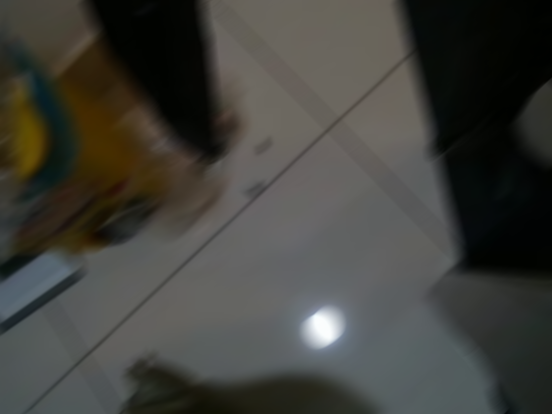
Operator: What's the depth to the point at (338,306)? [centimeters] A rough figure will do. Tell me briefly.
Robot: Around 68 centimeters.
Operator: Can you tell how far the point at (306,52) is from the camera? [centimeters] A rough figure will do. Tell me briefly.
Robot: The point at (306,52) sits about 71 centimeters away.
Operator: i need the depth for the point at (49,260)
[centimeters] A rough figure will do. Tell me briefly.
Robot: Estimated at 76 centimeters.
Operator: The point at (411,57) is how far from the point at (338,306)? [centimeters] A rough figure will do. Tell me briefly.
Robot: Straight line: 41 centimeters.
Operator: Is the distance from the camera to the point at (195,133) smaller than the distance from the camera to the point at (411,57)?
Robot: yes
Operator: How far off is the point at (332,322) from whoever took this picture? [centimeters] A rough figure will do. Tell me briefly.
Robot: Looks like 68 centimeters.
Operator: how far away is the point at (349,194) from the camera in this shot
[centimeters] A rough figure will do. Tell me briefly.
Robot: 68 centimeters.
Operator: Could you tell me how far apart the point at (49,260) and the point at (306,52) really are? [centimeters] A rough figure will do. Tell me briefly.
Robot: Around 57 centimeters, point to point.
